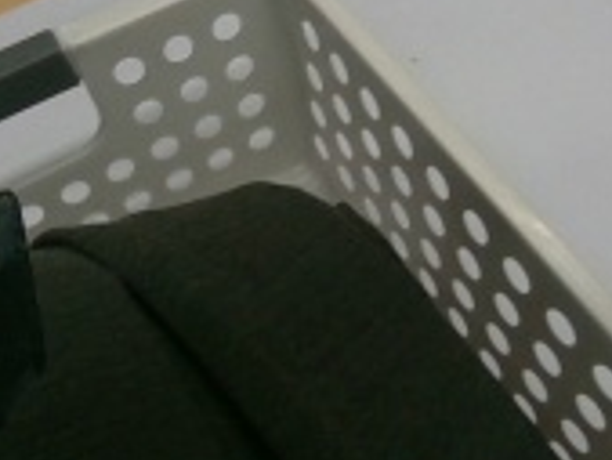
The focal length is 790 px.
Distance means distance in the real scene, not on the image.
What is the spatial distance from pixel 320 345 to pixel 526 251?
0.05 metres

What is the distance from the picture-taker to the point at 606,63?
0.975ft

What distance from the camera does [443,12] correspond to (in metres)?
0.32

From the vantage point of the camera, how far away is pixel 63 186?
237 millimetres

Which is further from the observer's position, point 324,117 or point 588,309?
point 324,117

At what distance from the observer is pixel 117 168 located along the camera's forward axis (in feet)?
0.79

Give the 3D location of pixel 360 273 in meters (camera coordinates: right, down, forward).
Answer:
(0.013, 0.010, 0.178)

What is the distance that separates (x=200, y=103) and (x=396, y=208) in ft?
0.23

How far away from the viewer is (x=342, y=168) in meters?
0.24

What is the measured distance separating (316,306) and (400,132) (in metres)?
0.05

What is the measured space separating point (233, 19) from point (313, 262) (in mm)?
87

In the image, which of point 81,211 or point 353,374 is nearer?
point 353,374

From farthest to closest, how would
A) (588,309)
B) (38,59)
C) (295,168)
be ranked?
(295,168), (38,59), (588,309)

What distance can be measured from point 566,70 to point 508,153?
0.05 m

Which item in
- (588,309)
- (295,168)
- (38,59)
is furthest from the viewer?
(295,168)

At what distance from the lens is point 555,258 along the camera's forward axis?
0.15 metres

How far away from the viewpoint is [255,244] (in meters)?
0.18

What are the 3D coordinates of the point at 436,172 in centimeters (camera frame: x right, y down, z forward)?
(3.0, -1.3, 18.0)

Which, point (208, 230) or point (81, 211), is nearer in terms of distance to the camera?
point (208, 230)

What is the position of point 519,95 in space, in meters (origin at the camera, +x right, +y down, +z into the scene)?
(0.081, -0.050, 0.293)

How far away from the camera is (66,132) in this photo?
1.005 ft

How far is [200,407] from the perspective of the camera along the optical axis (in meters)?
0.16

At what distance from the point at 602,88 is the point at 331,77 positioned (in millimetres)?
130
